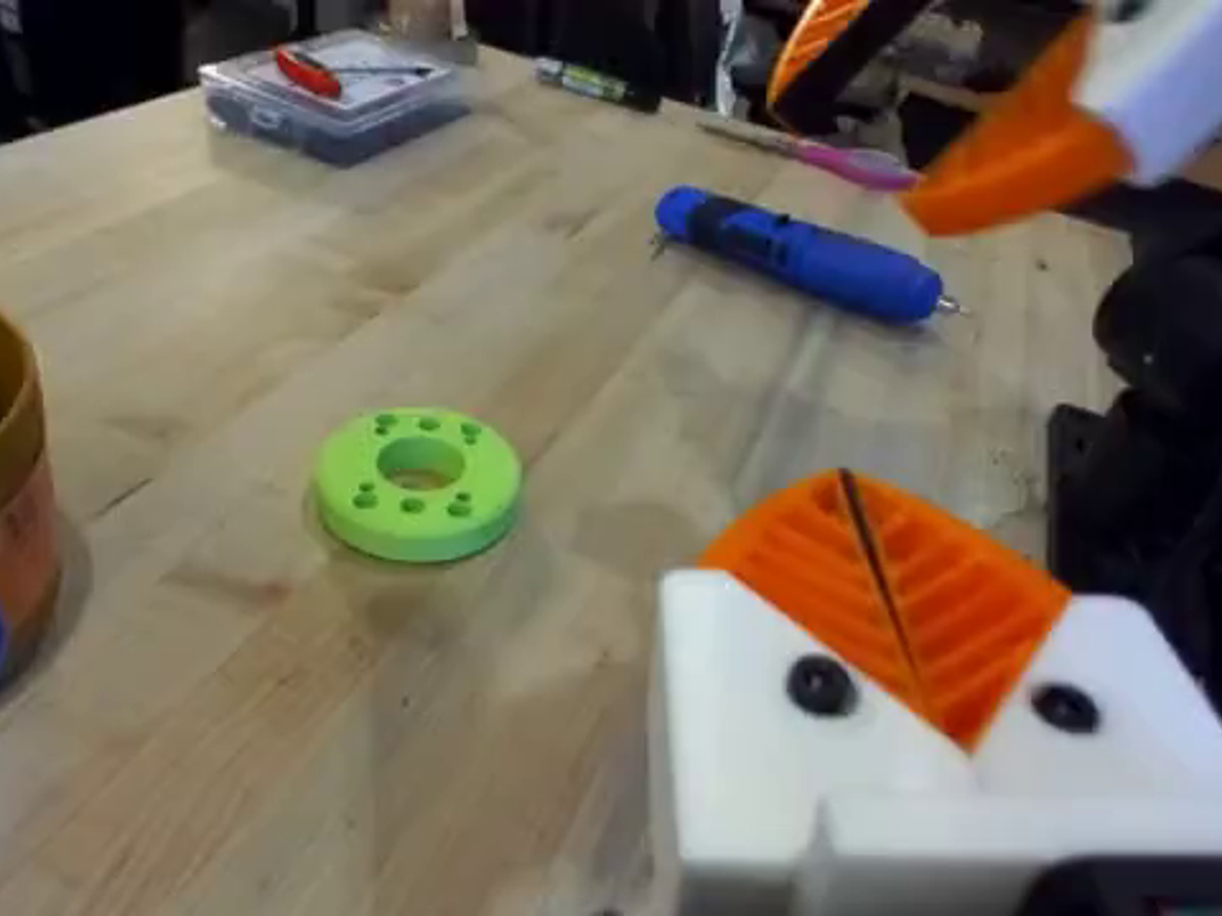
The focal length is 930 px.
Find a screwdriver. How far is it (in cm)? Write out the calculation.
Pixel: (798, 250)
Opposite edges: (794, 289), (815, 226)
Span in pixels = sqrt((815 - 794)^2 + (289 - 226)^2) = 66 px
True span ≈ 4.3 cm
Depth = focal length * true span / span in pixels = 930 * 4.3 / 66 = 60.6 cm
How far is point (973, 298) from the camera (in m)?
0.69
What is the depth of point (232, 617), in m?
0.34
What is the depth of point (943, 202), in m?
0.27
